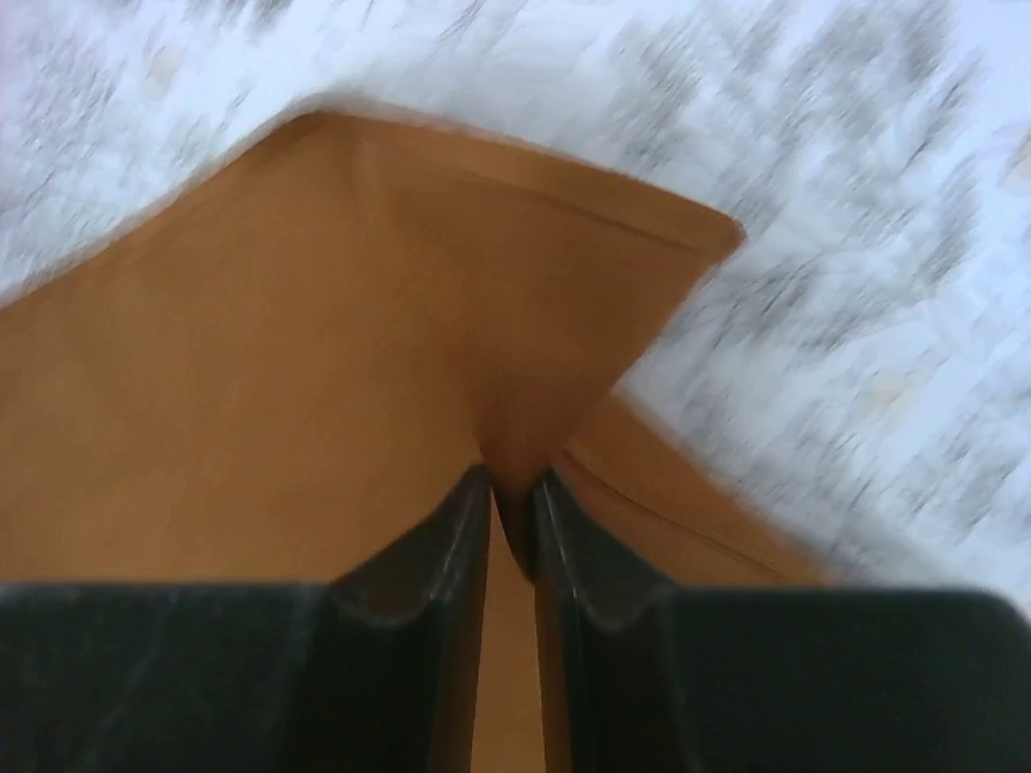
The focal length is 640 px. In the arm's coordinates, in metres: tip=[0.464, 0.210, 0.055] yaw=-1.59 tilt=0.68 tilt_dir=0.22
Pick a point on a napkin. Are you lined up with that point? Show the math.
Napkin: pixel (290, 355)
Where the gripper would land, going straight down: (532, 438)
Error right in the picture ≈ -0.075 m
Error up in the picture ≈ 0.021 m
Picture right, in the arm's axes = (cos(yaw), sin(yaw)) = (cos(-1.59), sin(-1.59)) = (-0.019, -1.000)
Picture up, in the arm's axes = (-sin(yaw), cos(yaw)) = (1.000, -0.019)
Move = error right × picture right + error up × picture up = -0.075 × (-0.019, -1.000) + 0.021 × (1.000, -0.019) = (0.022, 0.075) m
New position = tip + move = (0.464, 0.210) + (0.022, 0.075) = (0.486, 0.285) m
Distance to move = √(0.022² + 0.075²) = 0.078 m
Lined up (within 0.02 m)? 0.078 ≥ 0.02, so no
